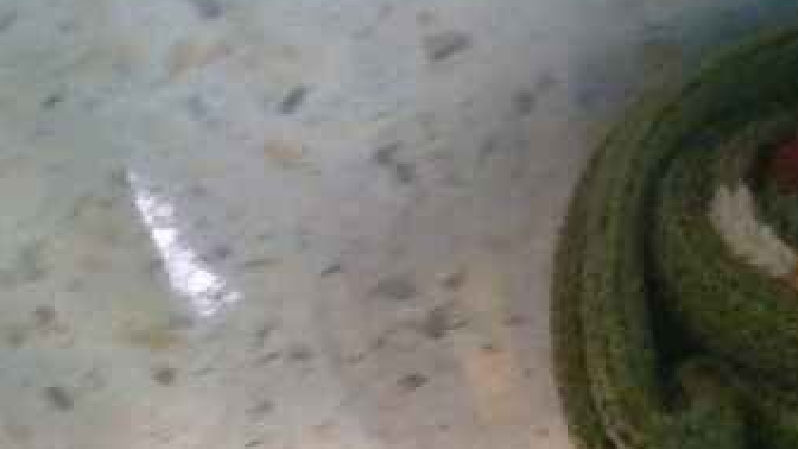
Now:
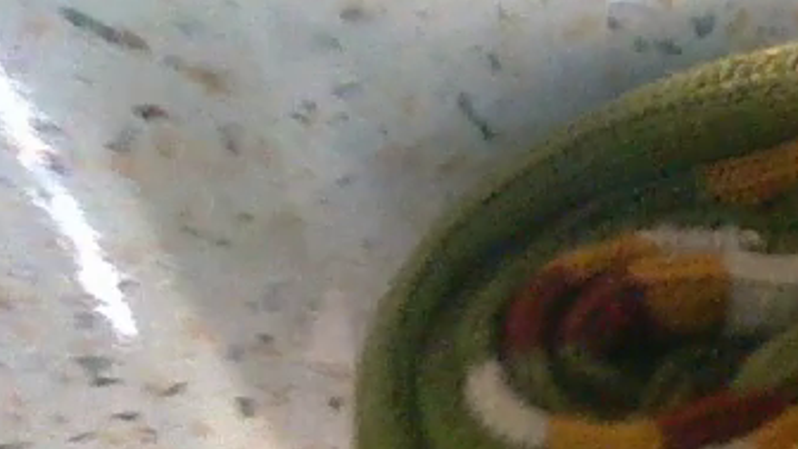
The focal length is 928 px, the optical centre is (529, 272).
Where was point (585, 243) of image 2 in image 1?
moved
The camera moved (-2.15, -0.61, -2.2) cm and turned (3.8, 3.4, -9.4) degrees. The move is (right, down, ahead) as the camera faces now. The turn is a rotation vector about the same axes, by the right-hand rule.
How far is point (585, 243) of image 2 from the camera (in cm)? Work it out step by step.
Match in image 1: it moved, so can't triangulate
Depth ≈ 8.5 cm
